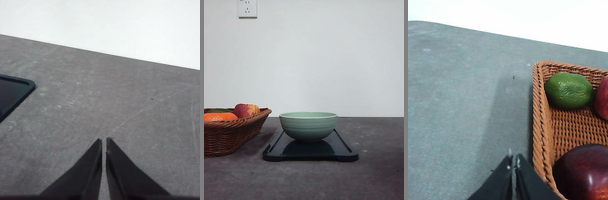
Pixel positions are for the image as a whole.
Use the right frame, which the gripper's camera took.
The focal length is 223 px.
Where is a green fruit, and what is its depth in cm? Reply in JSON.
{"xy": [569, 89], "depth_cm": 34.0}
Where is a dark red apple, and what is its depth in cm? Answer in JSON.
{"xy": [592, 176], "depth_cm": 19.1}
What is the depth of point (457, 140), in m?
0.293
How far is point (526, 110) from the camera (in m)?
0.373
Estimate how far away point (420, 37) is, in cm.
58.9
